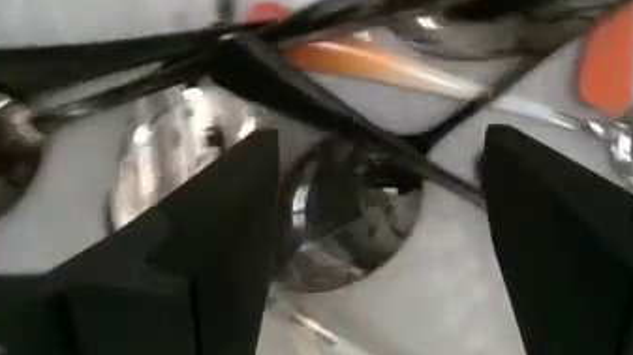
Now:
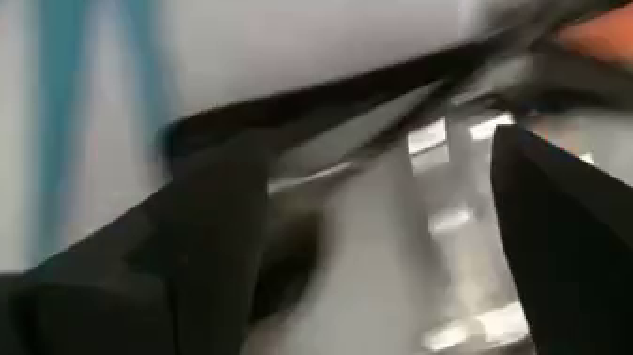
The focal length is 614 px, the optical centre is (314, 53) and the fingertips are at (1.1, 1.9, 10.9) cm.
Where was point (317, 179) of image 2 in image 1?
[50, 116]
